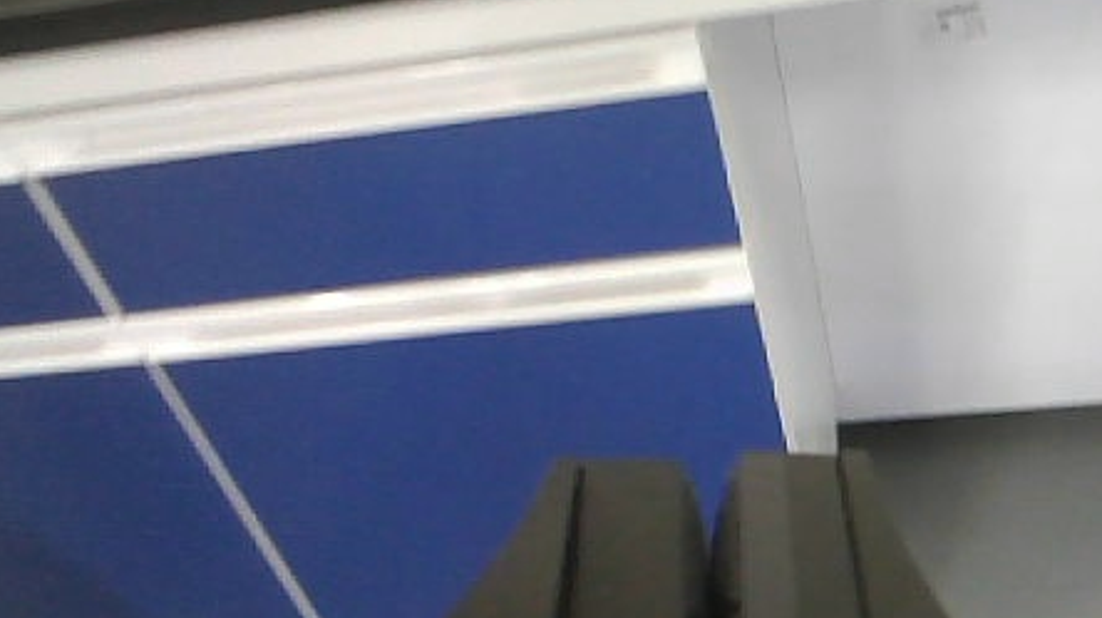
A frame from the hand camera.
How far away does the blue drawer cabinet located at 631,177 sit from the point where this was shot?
26.5 inches
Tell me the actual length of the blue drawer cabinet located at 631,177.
15.0 inches
